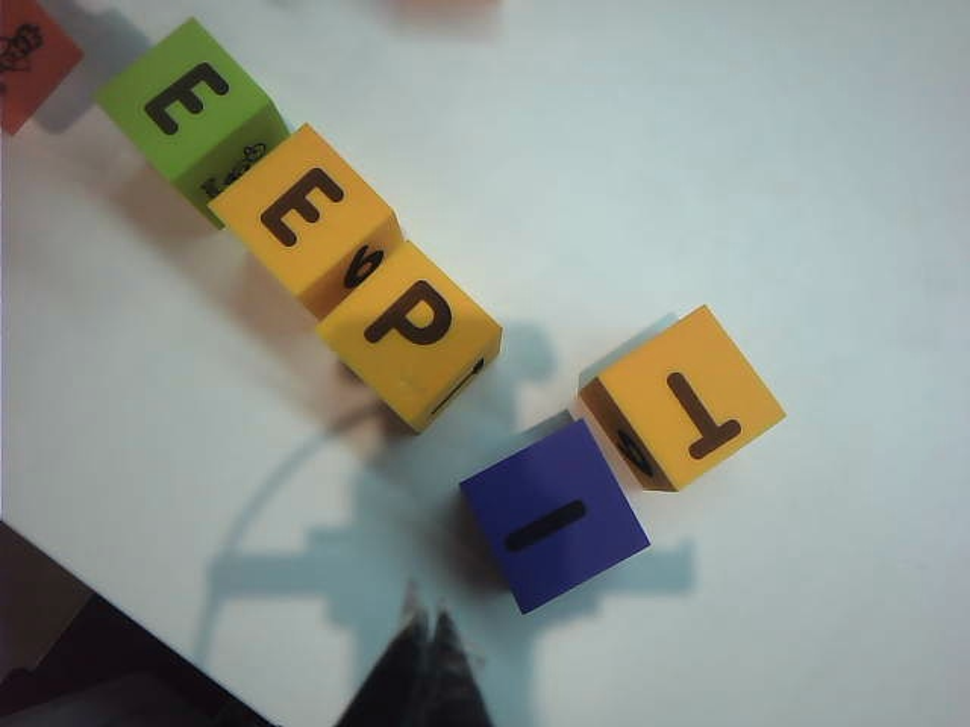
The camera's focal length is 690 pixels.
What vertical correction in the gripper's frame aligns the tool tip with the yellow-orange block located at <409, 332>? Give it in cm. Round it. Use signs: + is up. -4
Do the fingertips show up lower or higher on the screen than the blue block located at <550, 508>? Lower
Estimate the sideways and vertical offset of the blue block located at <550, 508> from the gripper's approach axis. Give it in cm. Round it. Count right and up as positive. [+3, -9]
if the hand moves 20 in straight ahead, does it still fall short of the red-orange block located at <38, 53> No
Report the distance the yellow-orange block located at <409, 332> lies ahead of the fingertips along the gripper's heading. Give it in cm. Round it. 16
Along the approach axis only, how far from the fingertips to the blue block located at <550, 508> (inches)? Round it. 5
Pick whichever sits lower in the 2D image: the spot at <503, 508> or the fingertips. The fingertips
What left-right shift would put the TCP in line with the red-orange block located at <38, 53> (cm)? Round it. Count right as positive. -19
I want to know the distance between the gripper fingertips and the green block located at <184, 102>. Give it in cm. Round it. 25
